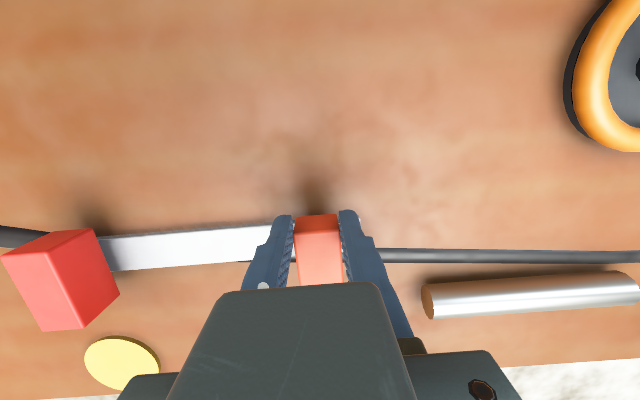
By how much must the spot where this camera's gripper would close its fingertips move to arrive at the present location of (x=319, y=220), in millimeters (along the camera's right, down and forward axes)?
(2, -2, 5)

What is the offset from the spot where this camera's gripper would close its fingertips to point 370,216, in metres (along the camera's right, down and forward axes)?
(0.043, -0.002, 0.036)

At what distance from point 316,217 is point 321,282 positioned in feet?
0.143

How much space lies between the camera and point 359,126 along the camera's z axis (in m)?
0.181

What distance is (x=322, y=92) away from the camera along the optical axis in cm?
17.4

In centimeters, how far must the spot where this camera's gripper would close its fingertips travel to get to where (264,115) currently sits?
8.4

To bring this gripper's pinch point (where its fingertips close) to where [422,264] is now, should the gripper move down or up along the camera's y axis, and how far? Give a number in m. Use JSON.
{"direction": "down", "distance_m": 0.040}

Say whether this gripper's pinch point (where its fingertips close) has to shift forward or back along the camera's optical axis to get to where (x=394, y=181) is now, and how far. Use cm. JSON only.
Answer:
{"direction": "forward", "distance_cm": 2.7}

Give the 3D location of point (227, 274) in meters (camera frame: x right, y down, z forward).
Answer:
(-0.080, 0.064, 0.221)

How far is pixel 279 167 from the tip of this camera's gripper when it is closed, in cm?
5.4

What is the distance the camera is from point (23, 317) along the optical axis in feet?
0.768

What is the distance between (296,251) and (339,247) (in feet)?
0.090

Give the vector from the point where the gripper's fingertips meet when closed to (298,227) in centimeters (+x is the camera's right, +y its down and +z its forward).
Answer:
(-1.1, 0.2, -0.3)

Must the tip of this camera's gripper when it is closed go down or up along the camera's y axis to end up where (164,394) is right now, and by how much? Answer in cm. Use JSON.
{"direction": "down", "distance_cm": 2.5}

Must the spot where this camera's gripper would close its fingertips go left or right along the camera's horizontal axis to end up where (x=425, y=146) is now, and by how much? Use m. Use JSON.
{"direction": "right", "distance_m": 0.080}

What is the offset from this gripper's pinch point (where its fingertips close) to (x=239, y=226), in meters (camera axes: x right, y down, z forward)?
(-0.061, 0.005, 0.032)

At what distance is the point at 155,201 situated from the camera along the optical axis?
19.8 cm

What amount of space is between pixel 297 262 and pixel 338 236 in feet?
0.105

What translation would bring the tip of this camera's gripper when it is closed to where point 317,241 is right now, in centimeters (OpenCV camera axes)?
(0.1, 1.0, -0.8)

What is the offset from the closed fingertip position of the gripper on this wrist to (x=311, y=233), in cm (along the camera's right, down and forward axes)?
(-0.3, 0.5, -1.0)
